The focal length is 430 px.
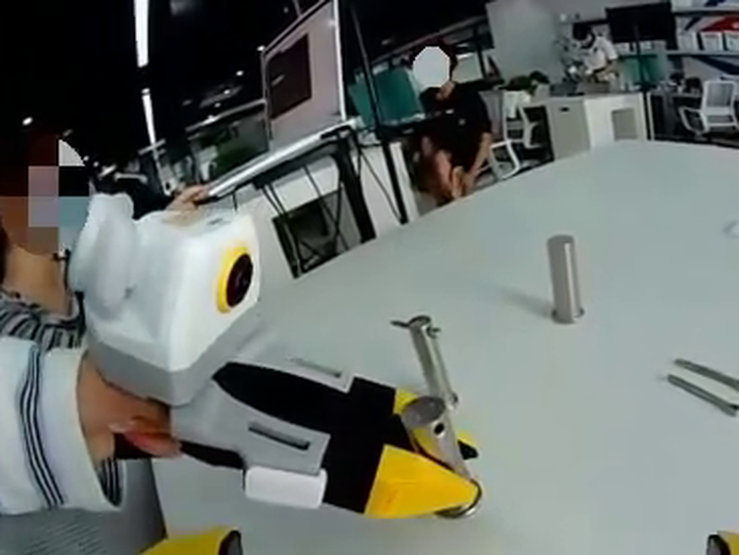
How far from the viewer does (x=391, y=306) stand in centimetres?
41.7

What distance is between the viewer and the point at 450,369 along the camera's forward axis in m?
0.293

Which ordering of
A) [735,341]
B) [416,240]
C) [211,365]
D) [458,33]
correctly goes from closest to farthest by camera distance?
[211,365] < [735,341] < [416,240] < [458,33]

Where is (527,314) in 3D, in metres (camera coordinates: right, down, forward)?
(0.126, 0.028, 0.327)

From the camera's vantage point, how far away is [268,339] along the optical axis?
0.215 metres

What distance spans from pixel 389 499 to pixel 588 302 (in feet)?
0.804

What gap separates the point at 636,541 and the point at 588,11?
6.027 m

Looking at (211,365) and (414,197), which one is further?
(414,197)

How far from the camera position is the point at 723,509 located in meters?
0.120

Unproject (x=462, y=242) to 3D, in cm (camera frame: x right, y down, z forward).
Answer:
(11.4, -4.5, 52.2)

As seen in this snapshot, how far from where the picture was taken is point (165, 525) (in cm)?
24.0

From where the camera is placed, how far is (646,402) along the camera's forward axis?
0.199m

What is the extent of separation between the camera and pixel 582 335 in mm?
277

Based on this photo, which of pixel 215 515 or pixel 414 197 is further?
pixel 414 197

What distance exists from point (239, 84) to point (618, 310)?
5.193 meters

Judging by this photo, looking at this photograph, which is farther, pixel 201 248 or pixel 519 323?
pixel 519 323

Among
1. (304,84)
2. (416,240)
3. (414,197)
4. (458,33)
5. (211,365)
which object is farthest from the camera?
(458,33)

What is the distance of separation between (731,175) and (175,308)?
2.617 feet

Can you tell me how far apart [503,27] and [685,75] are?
2.628m

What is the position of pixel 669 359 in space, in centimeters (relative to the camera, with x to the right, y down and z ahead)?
(18.9, 4.7, 22.1)

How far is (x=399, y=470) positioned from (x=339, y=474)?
2.4cm

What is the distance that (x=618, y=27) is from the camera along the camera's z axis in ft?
9.606

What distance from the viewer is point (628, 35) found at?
9.479ft
